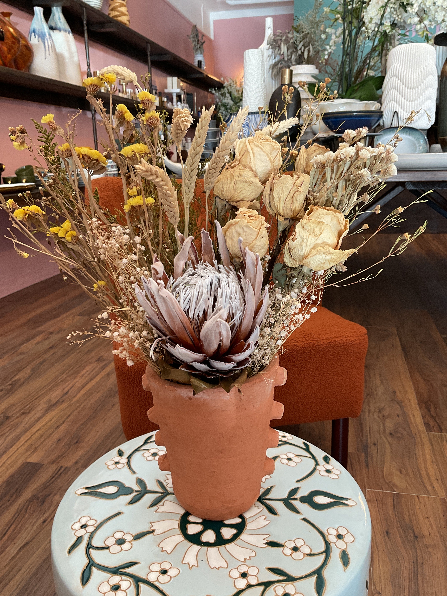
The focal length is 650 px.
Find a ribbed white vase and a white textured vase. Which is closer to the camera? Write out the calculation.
Ribbed white vase: at (411, 84), depth: about 221.8 cm
White textured vase: at (269, 62), depth: about 305.0 cm
Comparison: 221.8 < 305.0
Closer to the camera: ribbed white vase
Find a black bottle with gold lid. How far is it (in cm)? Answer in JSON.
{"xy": [281, 102], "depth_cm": 204.8}
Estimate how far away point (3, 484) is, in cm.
175.1
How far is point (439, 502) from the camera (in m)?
1.65
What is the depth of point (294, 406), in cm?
165.1
